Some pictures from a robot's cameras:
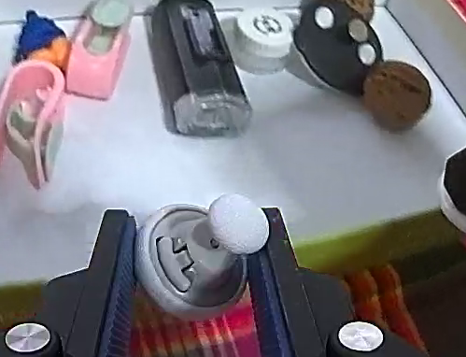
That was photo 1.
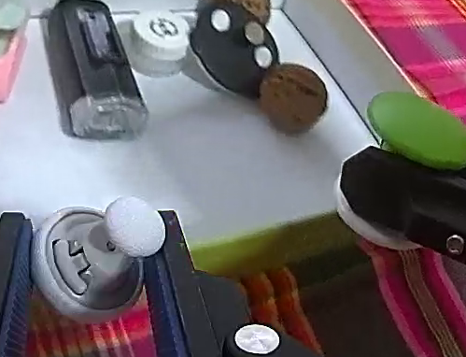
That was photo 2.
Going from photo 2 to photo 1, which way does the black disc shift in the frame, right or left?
Right.
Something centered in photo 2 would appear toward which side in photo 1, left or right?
Right.
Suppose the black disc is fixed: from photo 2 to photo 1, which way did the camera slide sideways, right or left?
Left.
